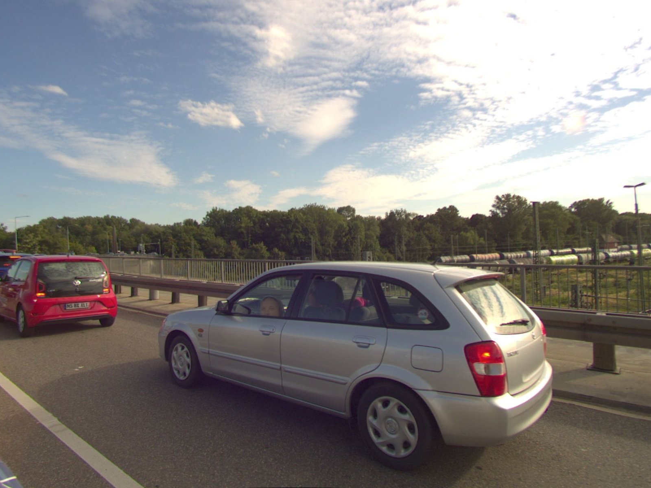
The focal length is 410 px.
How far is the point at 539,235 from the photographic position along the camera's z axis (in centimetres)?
5657

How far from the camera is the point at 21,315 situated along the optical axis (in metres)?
6.87

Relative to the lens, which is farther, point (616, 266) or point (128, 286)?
point (128, 286)

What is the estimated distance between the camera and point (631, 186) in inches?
1020

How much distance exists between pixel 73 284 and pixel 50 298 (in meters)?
0.43

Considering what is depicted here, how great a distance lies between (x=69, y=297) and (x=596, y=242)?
39.2m

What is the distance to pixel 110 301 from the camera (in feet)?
25.4

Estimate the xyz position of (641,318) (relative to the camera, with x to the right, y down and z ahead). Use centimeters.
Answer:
(319, 73, 438)

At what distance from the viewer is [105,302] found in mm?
7611

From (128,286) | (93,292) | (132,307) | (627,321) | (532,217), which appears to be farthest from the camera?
(532,217)

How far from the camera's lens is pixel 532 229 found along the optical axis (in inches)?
2234

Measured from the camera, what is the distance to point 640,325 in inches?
171

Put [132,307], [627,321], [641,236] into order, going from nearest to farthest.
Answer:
[627,321] < [132,307] < [641,236]

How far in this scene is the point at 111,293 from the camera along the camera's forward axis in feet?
25.5

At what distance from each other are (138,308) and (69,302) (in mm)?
3447

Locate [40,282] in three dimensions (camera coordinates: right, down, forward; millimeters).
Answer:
(-5148, 679, 6979)

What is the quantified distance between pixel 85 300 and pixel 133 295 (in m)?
5.35

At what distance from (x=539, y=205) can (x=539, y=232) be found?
344 cm

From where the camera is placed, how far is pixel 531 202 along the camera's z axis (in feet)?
183

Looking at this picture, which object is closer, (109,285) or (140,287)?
(109,285)

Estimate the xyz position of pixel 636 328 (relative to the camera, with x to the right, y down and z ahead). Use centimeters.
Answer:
(323, 86, 449)

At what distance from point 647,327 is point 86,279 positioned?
8402 millimetres

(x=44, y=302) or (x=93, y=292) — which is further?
(x=93, y=292)
